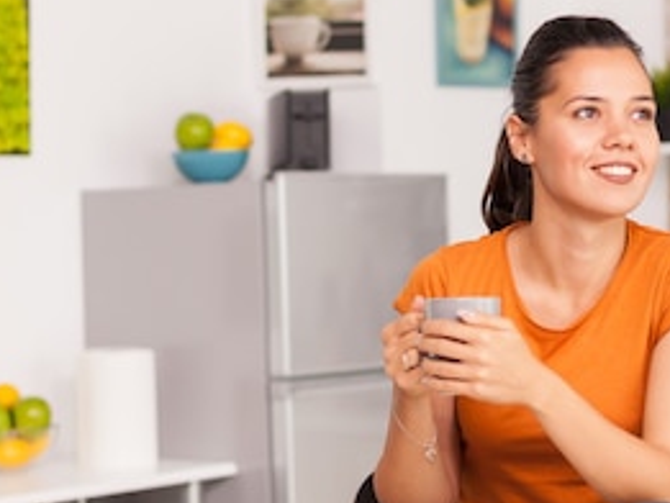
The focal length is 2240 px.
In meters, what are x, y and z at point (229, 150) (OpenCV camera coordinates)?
(-0.23, -0.22, 4.87)

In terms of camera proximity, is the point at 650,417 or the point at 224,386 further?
the point at 224,386

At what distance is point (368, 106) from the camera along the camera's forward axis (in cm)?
503

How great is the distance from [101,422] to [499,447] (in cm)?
181

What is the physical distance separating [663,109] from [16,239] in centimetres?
142

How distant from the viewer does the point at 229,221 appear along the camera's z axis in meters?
4.65

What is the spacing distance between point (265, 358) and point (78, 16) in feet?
2.95

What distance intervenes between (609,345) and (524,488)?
8.6 inches

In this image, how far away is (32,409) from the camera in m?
4.51

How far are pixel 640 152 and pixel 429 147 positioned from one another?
2282 mm

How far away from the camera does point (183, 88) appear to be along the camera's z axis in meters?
5.16

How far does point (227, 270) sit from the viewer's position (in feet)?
15.3

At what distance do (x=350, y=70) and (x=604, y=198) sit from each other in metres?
2.26

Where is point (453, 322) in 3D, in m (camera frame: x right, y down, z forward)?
(0.14, 0.08, 2.56)

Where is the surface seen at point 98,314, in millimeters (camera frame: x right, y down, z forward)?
(-512, 137, 4895)

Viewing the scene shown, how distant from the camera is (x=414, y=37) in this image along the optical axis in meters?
5.08

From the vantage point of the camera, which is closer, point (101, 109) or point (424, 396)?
point (424, 396)

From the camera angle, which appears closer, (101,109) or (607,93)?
(607,93)

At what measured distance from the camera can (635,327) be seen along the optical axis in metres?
2.87

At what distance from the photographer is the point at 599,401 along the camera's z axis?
2.85m

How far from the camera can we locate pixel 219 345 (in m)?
4.69
